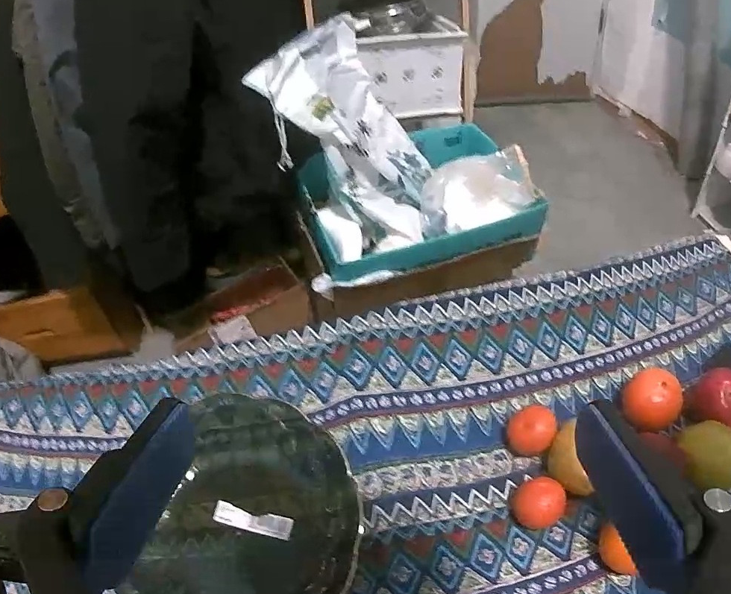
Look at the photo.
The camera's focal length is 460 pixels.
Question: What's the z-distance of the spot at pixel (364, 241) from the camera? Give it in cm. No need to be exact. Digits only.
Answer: 69

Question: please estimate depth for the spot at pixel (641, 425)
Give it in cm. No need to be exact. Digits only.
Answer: 38

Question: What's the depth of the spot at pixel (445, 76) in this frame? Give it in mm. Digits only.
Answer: 766

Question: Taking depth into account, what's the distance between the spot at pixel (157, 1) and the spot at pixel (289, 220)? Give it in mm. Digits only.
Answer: 404

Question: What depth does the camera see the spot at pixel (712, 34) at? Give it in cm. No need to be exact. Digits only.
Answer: 98

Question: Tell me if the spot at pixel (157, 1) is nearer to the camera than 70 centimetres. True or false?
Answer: true

